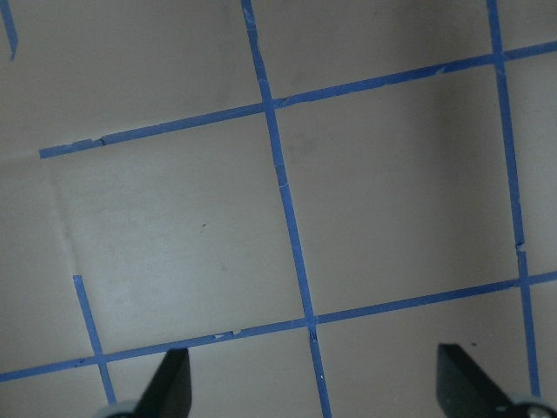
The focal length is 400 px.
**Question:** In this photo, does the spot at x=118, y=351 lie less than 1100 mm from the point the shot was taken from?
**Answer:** yes

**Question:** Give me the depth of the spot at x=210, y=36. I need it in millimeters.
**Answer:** ~412 mm

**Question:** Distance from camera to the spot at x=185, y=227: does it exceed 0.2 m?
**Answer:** yes

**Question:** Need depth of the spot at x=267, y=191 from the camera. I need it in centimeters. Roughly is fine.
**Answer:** ~44 cm

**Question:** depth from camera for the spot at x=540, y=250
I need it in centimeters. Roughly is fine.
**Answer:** ~44 cm

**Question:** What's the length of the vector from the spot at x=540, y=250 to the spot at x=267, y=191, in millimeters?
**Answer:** ~304 mm

